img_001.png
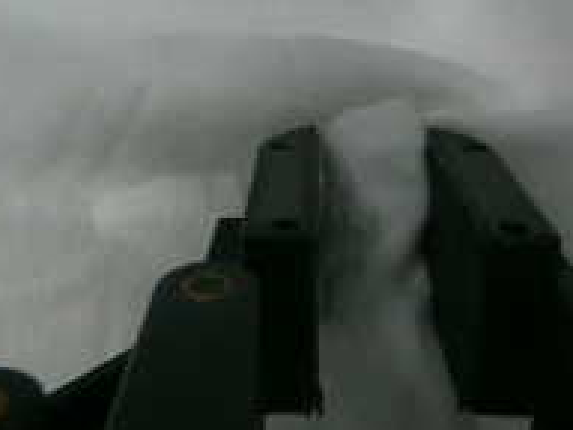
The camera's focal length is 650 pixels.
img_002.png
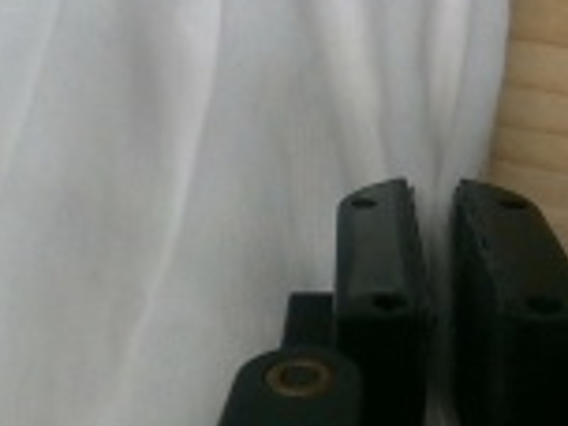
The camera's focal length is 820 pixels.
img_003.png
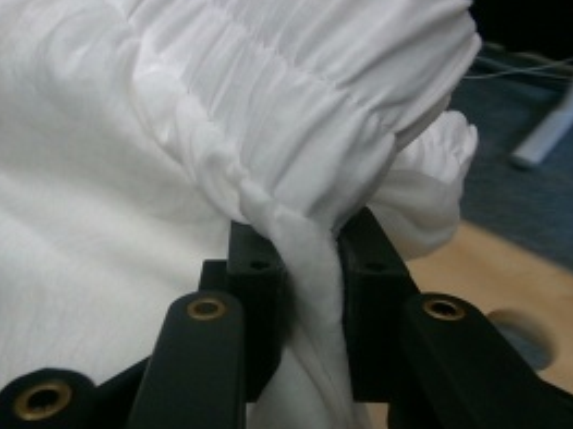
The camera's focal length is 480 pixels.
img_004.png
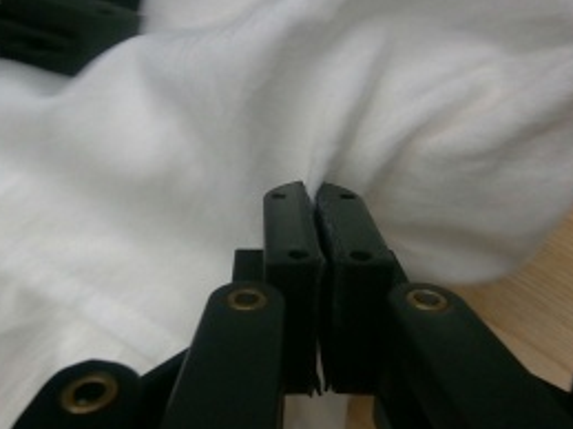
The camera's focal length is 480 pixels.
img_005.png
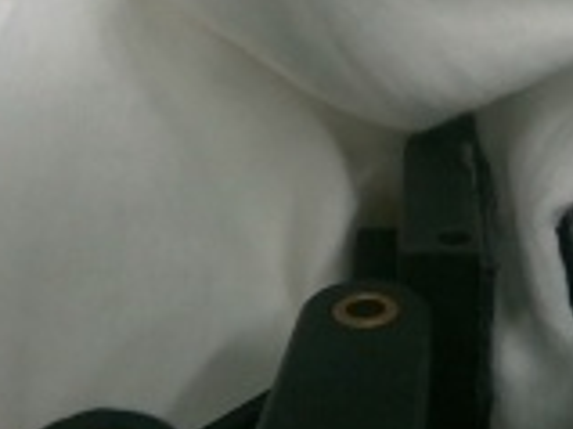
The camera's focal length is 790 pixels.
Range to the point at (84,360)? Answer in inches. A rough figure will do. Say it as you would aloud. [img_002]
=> four inches
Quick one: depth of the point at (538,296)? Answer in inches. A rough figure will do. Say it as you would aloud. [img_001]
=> three inches
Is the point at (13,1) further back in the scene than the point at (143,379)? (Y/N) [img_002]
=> Y
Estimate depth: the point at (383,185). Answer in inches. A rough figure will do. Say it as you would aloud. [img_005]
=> four inches
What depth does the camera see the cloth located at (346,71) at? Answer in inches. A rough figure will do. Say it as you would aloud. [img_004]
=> five inches
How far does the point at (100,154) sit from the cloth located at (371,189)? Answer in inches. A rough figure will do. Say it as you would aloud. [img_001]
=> two inches
